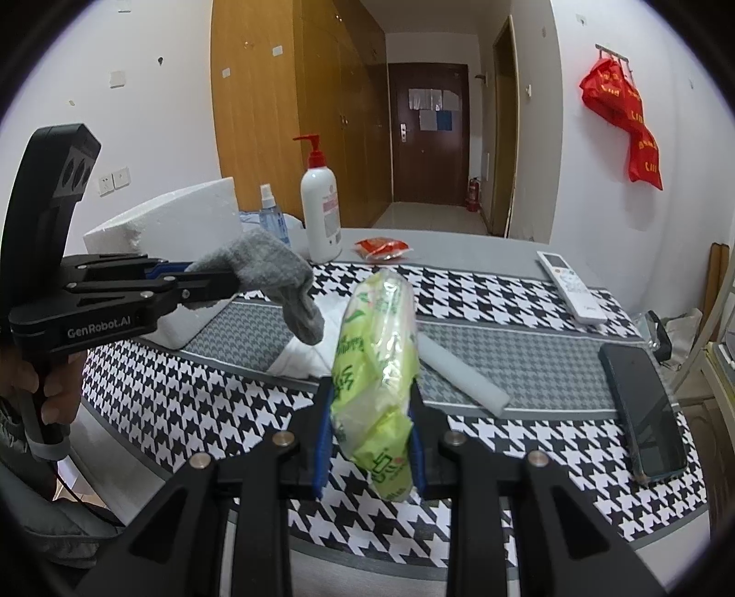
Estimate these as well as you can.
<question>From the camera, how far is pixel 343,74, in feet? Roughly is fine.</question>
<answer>5 feet</answer>
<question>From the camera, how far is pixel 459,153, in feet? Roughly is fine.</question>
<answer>10 feet</answer>
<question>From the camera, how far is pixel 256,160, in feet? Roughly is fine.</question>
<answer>4 feet</answer>
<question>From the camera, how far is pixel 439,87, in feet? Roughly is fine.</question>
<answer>9 feet</answer>
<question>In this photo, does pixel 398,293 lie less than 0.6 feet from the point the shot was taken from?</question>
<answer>Yes</answer>
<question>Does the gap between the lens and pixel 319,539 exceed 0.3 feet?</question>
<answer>Yes</answer>
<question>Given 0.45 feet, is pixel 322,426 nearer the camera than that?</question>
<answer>Yes</answer>
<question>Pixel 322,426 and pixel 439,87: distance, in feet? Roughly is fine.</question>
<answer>13 feet</answer>
